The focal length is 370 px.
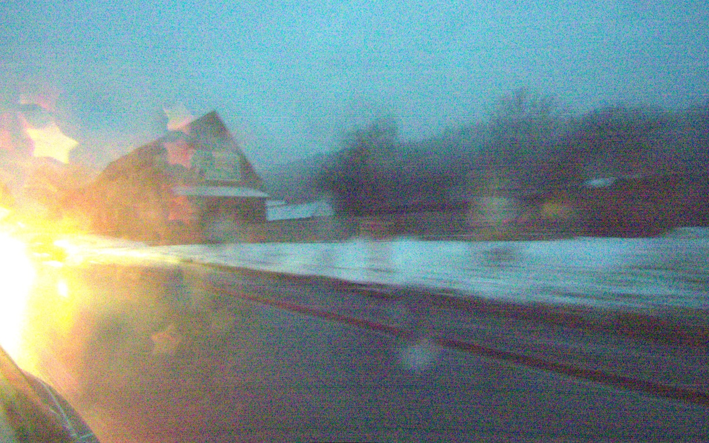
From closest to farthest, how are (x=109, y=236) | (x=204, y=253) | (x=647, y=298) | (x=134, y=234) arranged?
(x=647, y=298), (x=204, y=253), (x=134, y=234), (x=109, y=236)

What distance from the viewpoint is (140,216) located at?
34.6 m

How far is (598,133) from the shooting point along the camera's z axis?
98.6 feet

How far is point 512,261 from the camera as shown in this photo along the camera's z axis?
8.84 m

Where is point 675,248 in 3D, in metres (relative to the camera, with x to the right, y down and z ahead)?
(8.82, 0.73, 9.97)

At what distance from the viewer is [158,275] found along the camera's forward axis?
10.5 m

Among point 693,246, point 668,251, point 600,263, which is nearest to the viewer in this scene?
point 600,263

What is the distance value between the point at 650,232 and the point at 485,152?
542 inches

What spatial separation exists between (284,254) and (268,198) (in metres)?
24.5

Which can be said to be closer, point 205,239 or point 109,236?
point 205,239

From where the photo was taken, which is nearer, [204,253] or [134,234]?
[204,253]

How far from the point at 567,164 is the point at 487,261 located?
1017 inches

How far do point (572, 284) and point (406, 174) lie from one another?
26.7 m

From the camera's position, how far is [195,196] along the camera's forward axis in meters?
31.0

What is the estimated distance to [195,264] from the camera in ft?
39.2

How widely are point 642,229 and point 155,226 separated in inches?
1318

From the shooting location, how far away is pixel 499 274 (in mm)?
7103

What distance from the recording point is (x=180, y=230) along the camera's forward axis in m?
30.3

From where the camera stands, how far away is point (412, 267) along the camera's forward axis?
330 inches

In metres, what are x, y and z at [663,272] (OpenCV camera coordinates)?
(5.45, 0.88, 6.38)

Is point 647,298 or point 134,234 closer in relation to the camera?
point 647,298

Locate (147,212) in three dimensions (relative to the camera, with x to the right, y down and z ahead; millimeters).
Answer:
(-18463, -665, 33672)

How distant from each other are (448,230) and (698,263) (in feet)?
31.1
